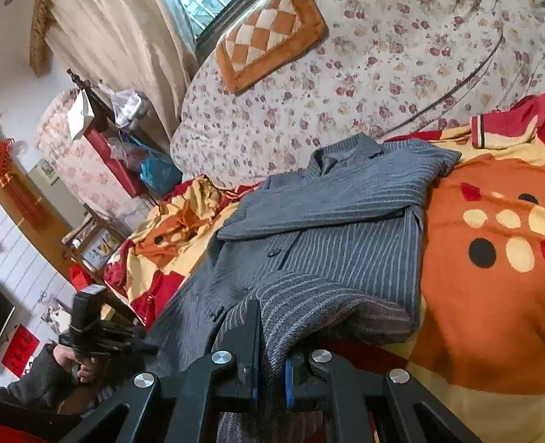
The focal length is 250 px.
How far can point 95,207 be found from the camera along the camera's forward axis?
5.201 ft

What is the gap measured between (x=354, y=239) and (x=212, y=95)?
2.589 ft

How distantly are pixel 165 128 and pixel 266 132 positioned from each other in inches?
27.50

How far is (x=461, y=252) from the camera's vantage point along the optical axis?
0.177 metres

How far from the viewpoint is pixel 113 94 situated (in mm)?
1166

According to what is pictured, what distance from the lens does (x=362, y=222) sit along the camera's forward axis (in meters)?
0.292

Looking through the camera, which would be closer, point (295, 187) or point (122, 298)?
point (295, 187)

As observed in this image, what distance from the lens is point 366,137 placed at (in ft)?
1.596

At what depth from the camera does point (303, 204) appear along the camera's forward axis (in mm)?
415

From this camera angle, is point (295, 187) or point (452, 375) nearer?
point (452, 375)

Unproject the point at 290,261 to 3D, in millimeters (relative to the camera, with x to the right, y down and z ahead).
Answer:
(23, 52, 321)

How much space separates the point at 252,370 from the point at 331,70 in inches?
25.97

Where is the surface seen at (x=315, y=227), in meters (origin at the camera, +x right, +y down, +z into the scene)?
(0.059, 0.008, 0.343)

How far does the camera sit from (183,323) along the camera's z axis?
1.219 feet

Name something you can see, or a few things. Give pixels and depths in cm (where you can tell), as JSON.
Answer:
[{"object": "orange-and-white diamond-patterned plush cushion", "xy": [270, 33], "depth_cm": 56.1}, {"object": "grey pinstriped woven jacket", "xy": [327, 232], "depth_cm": 31.9}, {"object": "floral quilt", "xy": [363, 77], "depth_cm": 48.7}, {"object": "beige curtain", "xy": [116, 24]}]

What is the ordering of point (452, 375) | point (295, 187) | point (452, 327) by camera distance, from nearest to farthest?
point (452, 375) < point (452, 327) < point (295, 187)

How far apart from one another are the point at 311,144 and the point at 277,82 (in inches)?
8.68

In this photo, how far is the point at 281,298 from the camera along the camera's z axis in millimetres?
116
